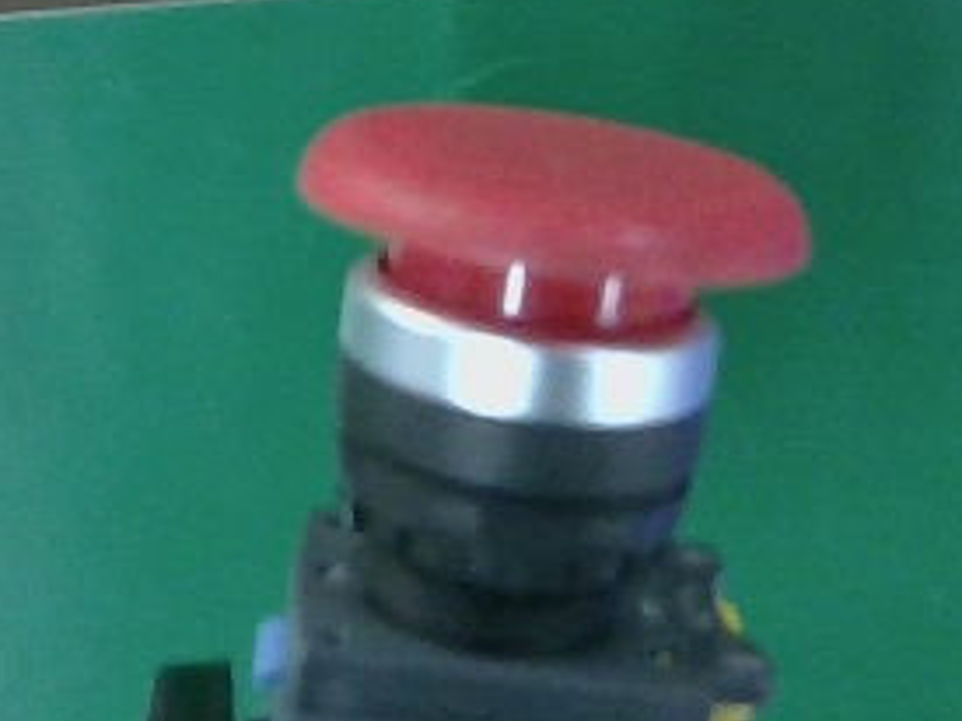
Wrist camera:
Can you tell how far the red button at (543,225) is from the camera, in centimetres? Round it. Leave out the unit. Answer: 13
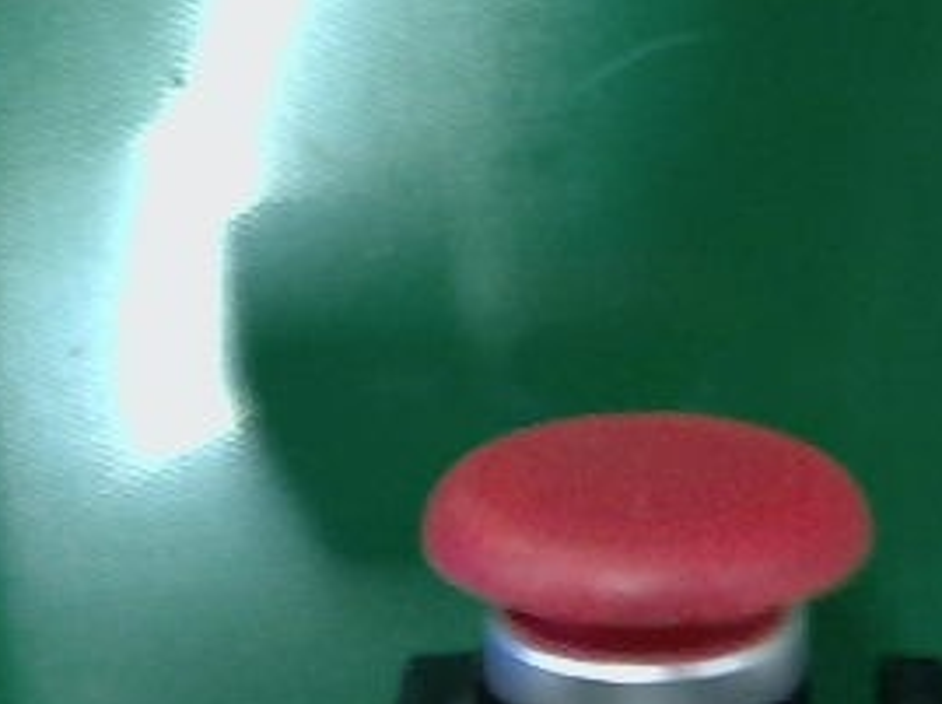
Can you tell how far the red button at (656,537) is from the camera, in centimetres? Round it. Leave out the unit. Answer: 14
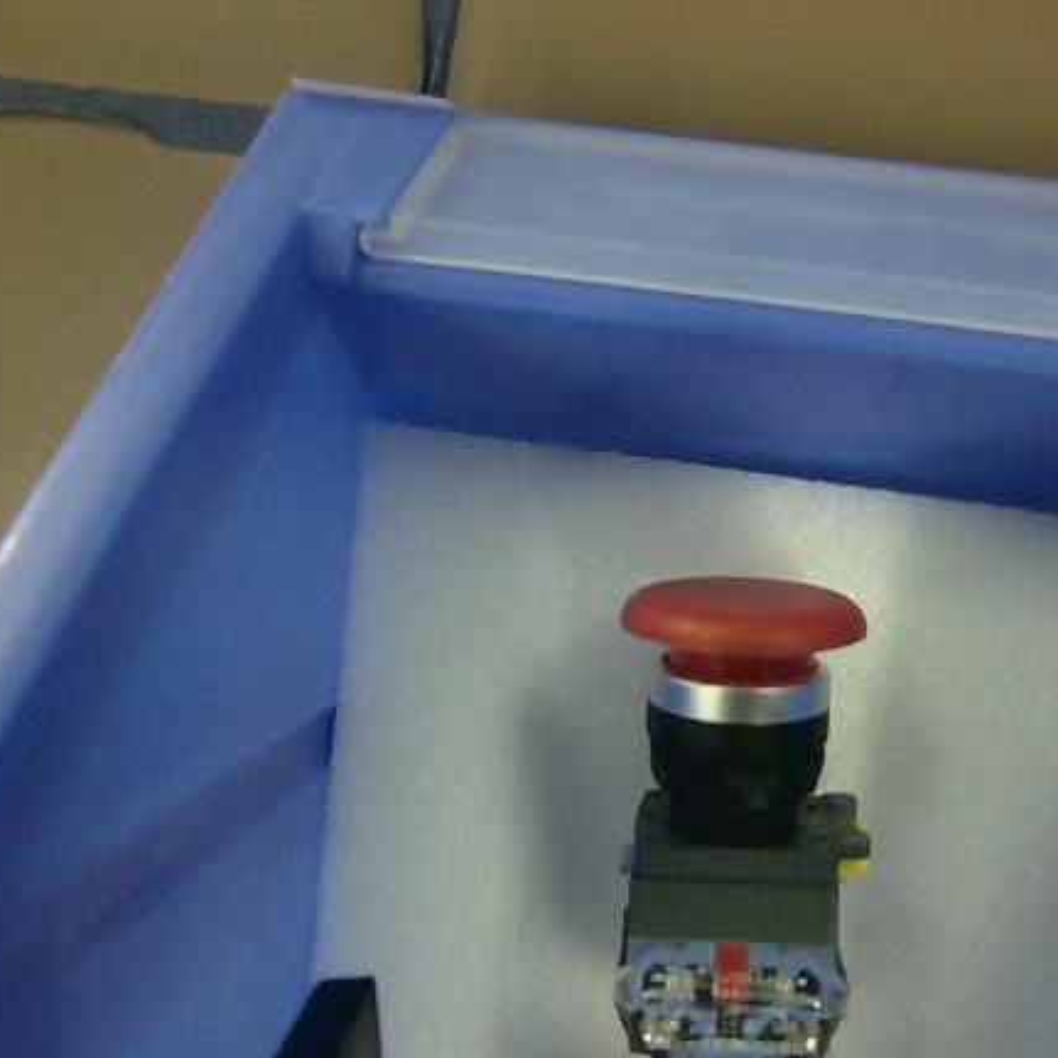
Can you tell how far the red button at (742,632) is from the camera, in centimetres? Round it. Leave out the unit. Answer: 17
